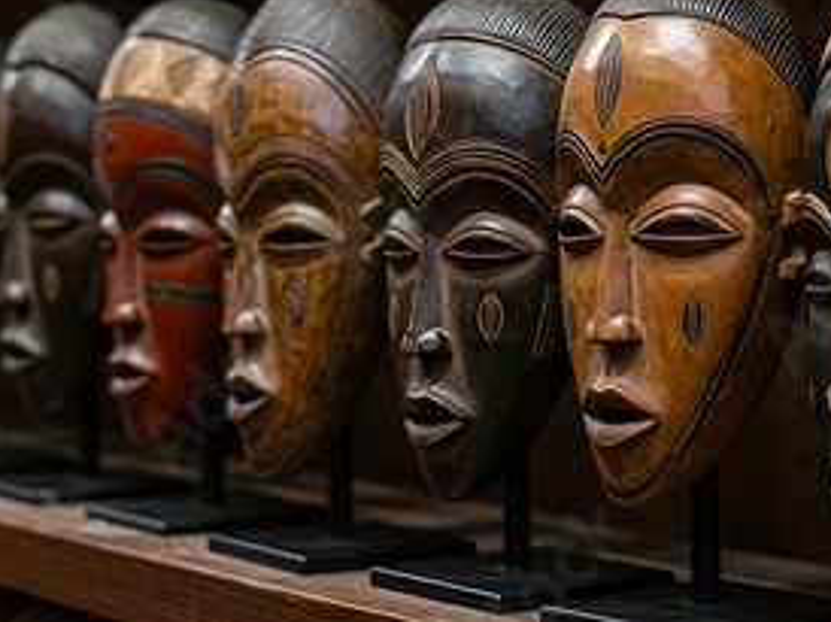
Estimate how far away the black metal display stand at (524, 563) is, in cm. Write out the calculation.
Edges: (370, 572), (673, 580)
Physical size ≈ 20.0 cm
Size in the image = √((673 - 370)² + (580 - 572)²) = 303 px
Focal length ≈ 2160 px
Distance from the camera = focal length × physical size / size in the image = 2160 × 20.0 / 303 = 142.6 cm
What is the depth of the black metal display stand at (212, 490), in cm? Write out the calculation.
Edges: (87, 510), (322, 513)
Physical size ≈ 18.8 cm
Size in the image = √((322 - 87)² + (513 - 510)²) = 235 px
Distance from the camera = focal length × physical size / size in the image = 2160 × 18.8 / 235 = 172.8 cm
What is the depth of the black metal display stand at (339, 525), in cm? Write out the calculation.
Edges: (208, 545), (474, 545)
Physical size ≈ 19.2 cm
Size in the image = 474 - 208 = 266 px
Distance from the camera = focal length × physical size / size in the image = 2160 × 19.2 / 266 = 155.9 cm
